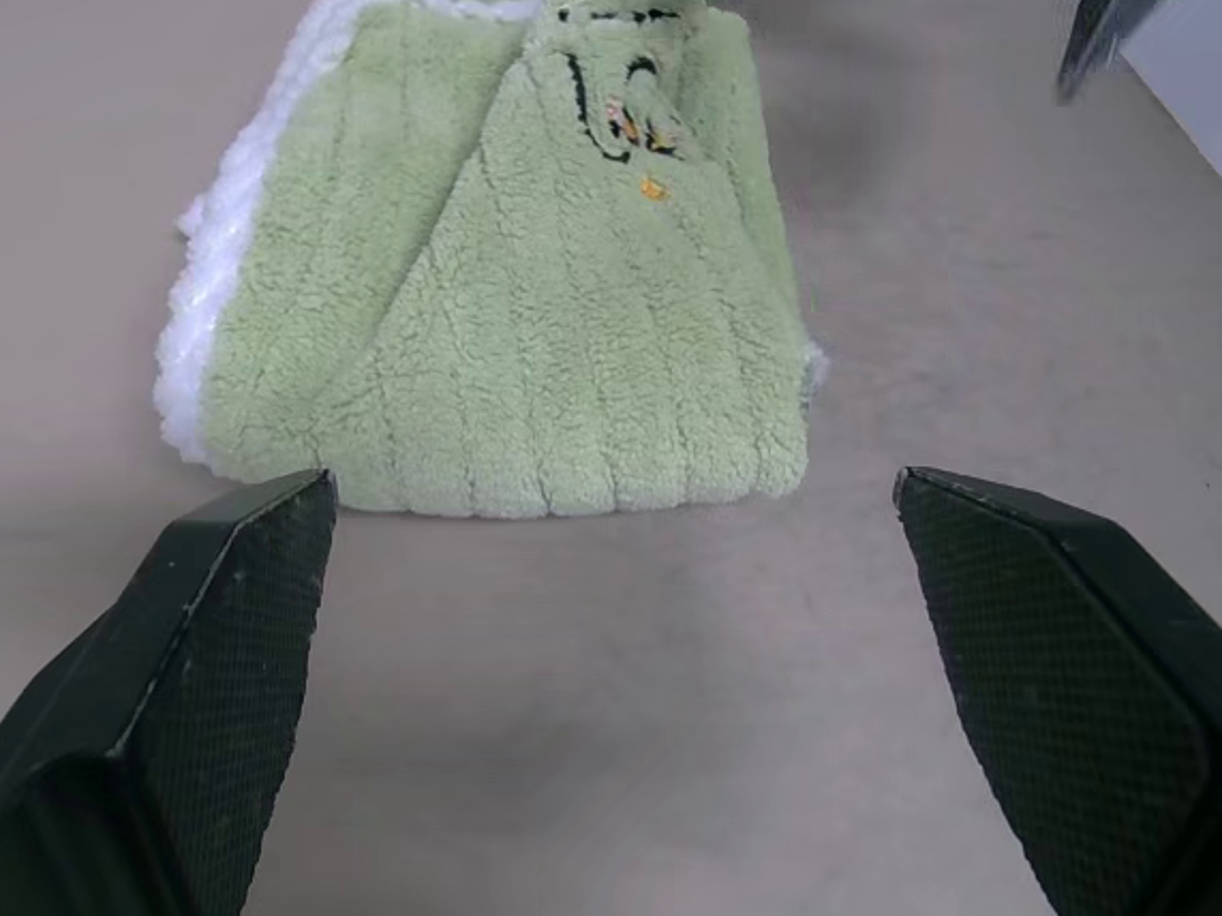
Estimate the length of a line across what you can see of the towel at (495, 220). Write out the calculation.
Real span ≈ 13.0 cm
Opposite edges: (190, 255), (773, 190)
Span in pixels = √((773 − 190)² + (255 − 190)²) = 587 px
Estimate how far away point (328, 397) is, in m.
0.153
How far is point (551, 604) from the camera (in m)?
0.159
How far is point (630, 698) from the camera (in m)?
0.150
